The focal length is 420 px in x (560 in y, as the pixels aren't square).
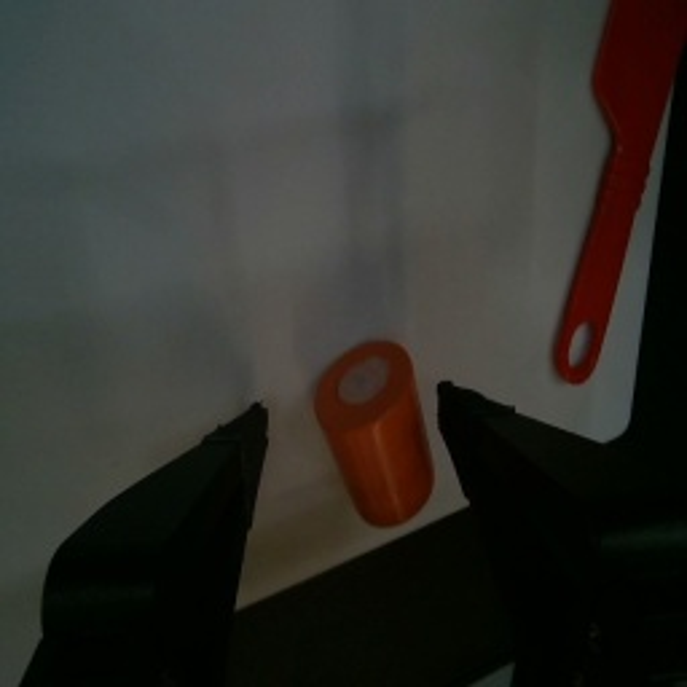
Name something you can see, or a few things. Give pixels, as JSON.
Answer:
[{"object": "white cutting board", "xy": [242, 191]}, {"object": "carrot", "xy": [379, 433]}]

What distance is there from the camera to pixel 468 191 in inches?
6.15

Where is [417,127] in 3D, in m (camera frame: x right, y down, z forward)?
(0.025, -0.057, 0.144)

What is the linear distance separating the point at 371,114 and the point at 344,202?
2.3 centimetres

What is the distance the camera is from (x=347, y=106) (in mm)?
137

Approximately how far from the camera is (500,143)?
0.505ft

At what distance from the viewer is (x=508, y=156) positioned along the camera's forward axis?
6.14 inches

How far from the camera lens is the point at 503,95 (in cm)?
14.9

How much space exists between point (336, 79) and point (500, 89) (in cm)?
6.0

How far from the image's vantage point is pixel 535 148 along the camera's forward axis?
0.517 ft

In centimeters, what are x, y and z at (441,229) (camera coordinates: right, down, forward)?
(3.6, -3.3, 15.8)

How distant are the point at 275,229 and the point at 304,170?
1.8 centimetres

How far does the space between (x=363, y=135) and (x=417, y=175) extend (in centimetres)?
2.3

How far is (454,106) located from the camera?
146 mm

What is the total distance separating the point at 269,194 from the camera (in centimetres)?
13.9
